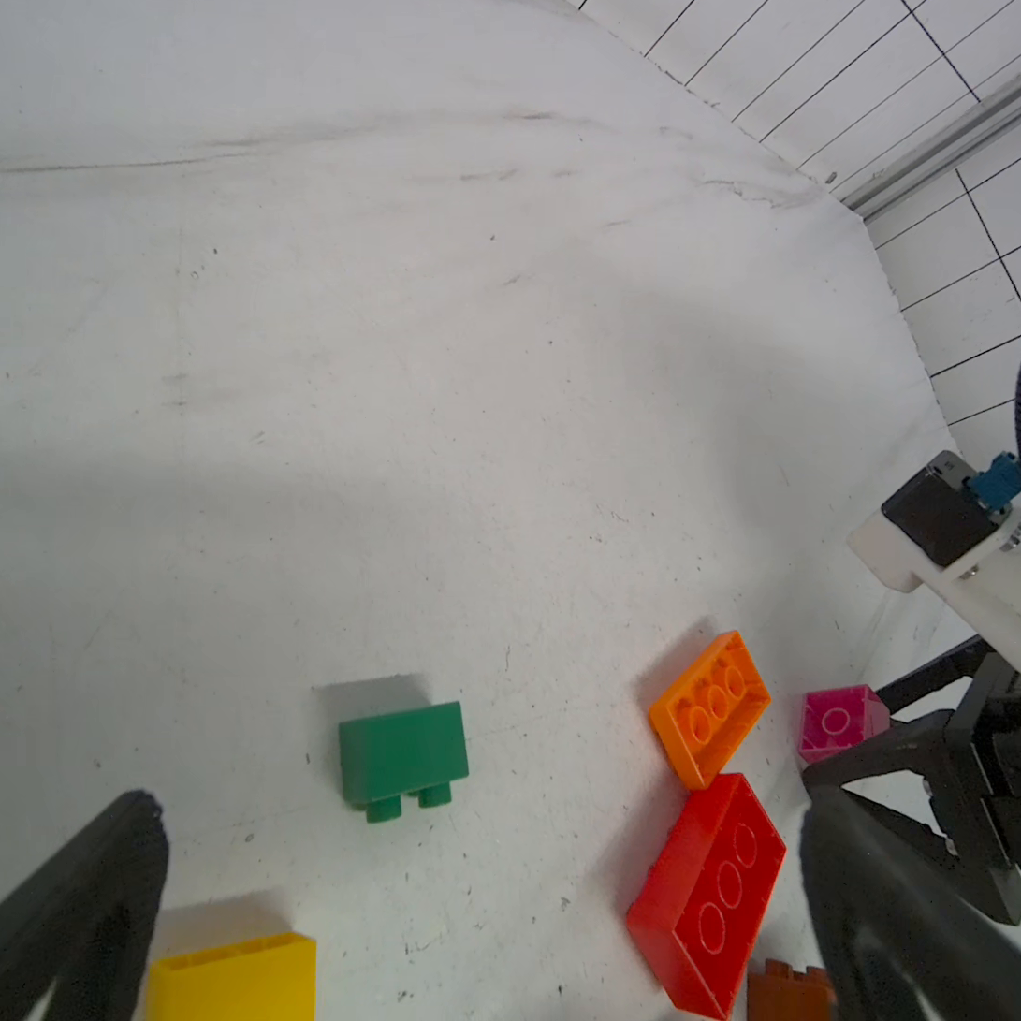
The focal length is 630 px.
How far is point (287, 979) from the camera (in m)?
0.133
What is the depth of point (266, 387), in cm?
19.6
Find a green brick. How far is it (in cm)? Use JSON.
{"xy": [399, 750], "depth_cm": 16.7}
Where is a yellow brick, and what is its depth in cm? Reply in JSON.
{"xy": [249, 980], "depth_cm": 13.0}
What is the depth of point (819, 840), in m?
0.088
